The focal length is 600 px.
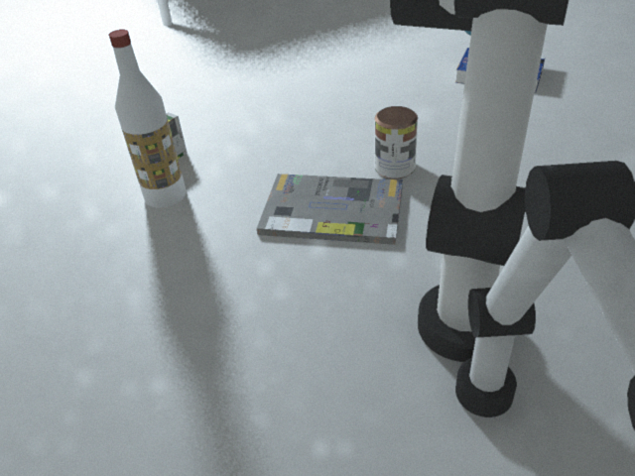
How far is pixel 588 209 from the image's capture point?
399 mm

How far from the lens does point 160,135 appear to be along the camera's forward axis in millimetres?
983

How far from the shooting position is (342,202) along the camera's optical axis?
102.1 cm

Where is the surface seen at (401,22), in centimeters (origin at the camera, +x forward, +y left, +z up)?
(66.7, -9.3, 23.8)

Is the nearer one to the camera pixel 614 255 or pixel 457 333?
pixel 614 255

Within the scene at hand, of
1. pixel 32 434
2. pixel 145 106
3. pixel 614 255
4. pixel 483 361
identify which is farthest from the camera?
pixel 145 106

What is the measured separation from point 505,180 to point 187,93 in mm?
938

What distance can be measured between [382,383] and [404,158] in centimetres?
44.0

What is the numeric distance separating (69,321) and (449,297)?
53.9cm

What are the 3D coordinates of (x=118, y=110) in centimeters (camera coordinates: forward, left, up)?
(95.1, 31.3, 20.0)

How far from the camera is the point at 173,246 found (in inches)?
38.79

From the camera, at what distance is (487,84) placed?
0.585 meters

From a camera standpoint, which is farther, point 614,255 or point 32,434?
point 32,434

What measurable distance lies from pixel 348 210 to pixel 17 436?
0.573 meters

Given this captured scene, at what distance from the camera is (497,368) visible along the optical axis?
67.3 centimetres

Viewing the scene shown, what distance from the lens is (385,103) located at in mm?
1290

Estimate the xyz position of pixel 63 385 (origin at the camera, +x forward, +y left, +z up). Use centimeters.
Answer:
(79.1, 33.3, -19.3)

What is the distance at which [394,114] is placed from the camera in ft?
3.411

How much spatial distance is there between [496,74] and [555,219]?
0.744ft

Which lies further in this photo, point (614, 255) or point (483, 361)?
point (483, 361)

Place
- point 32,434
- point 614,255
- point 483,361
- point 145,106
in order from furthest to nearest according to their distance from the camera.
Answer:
point 145,106
point 32,434
point 483,361
point 614,255

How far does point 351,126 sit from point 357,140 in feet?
0.178

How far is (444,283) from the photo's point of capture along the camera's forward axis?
29.35 inches
